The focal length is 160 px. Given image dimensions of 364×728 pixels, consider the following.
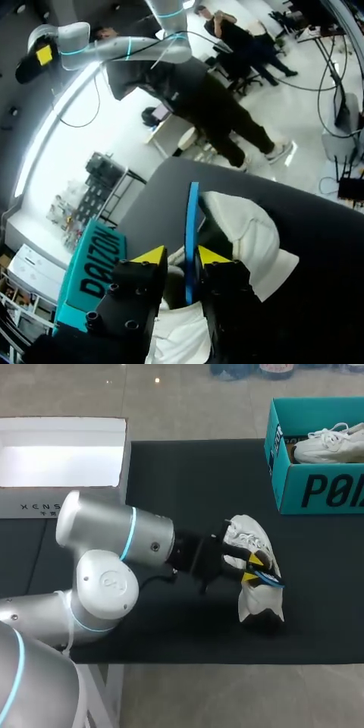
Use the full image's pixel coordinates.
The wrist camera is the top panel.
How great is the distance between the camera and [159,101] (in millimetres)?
2822

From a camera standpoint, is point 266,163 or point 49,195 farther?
point 49,195

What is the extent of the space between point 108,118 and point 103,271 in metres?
2.859

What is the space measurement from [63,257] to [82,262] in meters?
3.450

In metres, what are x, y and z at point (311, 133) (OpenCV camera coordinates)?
(1.066, -0.406, 0.959)

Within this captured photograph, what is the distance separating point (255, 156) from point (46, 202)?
149.23 inches

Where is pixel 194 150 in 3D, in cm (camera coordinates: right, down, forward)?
(20.0, -50.3, 252.3)

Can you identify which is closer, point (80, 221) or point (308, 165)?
point (308, 165)

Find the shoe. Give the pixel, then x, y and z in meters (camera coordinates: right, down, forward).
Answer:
(246,236), at (0.047, 0.040, 0.107)

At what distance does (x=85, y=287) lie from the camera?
250 mm

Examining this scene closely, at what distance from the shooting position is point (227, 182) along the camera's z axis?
0.312m

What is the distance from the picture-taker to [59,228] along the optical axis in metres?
2.635

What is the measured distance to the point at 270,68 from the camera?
226.5cm

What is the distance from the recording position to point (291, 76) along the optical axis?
158.6cm

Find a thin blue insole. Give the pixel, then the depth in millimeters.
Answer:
(192, 216), 117 millimeters

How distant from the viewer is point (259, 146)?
115.3 centimetres

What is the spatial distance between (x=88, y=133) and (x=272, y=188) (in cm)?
307.6

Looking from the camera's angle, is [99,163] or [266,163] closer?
[266,163]

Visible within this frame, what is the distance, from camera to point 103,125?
8.375ft
